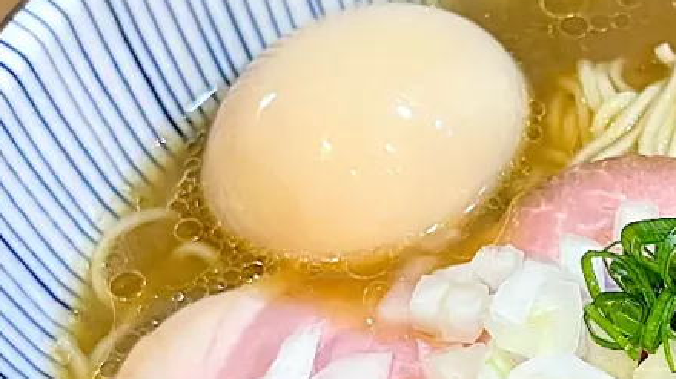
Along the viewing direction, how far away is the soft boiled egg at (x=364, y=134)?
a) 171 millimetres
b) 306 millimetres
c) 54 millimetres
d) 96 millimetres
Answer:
b)
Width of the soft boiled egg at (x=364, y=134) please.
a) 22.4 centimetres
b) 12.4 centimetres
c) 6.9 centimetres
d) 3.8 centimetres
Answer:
d)
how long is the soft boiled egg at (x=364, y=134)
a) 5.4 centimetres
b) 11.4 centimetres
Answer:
a)
